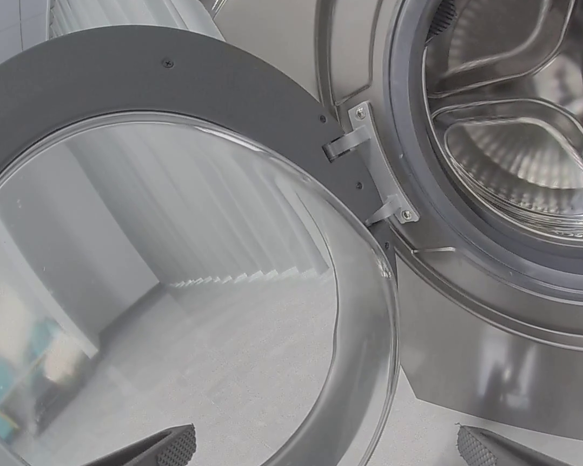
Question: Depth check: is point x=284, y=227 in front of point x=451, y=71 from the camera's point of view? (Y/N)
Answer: N.

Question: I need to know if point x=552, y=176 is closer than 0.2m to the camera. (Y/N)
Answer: N.

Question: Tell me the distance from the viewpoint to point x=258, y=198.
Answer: ~1.289m.

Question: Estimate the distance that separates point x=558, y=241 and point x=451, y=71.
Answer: ~0.338m.

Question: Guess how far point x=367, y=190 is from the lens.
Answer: ~0.261m.

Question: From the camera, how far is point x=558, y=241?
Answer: ~0.219m.

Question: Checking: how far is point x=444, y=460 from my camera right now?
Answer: ~0.329m.

